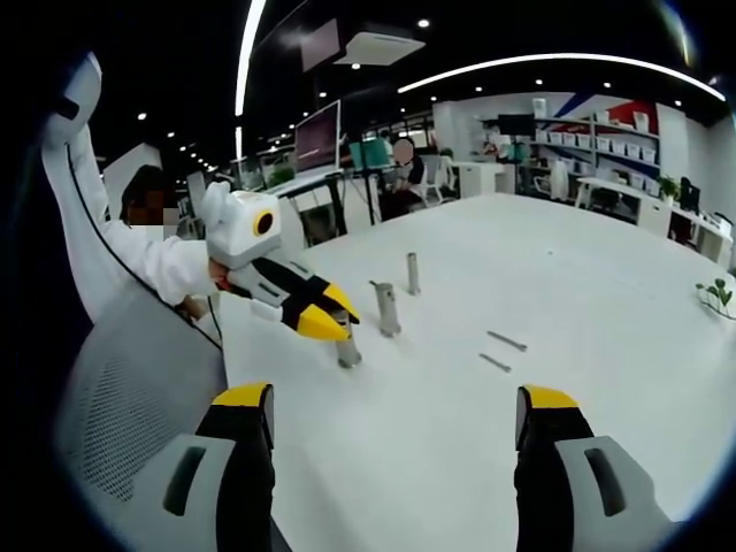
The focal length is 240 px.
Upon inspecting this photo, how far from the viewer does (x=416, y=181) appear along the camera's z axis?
224.7 centimetres

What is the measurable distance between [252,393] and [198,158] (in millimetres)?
5796

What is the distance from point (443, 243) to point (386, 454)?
0.45 m

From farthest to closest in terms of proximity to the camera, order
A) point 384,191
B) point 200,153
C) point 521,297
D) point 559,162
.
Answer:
1. point 200,153
2. point 559,162
3. point 384,191
4. point 521,297

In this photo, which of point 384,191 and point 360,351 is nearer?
point 360,351

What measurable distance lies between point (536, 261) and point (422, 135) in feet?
18.93

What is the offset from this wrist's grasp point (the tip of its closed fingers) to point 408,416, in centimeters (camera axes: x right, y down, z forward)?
(1.9, 5.7, 6.7)

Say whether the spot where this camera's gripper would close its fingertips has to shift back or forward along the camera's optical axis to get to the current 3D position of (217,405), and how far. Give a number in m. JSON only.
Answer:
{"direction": "back", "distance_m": 0.050}

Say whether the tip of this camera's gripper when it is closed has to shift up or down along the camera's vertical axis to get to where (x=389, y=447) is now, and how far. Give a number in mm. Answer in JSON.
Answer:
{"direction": "down", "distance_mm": 74}

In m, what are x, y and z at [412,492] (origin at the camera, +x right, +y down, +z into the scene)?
(0.021, 0.154, 0.129)

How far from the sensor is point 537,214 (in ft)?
2.22

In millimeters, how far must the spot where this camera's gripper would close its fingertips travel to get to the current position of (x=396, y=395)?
102

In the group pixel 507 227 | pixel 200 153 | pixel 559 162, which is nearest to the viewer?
pixel 507 227

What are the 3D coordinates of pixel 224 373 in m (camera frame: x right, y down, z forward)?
(-0.220, 0.126, 0.272)

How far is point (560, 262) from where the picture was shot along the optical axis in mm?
386

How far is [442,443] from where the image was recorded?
0.539ft

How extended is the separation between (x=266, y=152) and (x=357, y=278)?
5247mm

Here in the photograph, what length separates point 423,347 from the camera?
0.27 meters

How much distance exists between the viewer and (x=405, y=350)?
0.882 feet

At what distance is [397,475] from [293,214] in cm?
113.0

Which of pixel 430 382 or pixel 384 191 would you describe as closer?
pixel 430 382

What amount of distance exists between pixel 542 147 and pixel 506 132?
61.90 inches

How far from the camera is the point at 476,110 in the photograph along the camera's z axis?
4363 millimetres

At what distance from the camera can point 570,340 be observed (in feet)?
0.73

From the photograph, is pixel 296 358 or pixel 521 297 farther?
pixel 521 297

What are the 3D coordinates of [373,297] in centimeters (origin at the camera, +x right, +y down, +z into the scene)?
(-1.5, 2.3, 37.6)

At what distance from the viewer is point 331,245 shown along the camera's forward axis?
0.63 metres
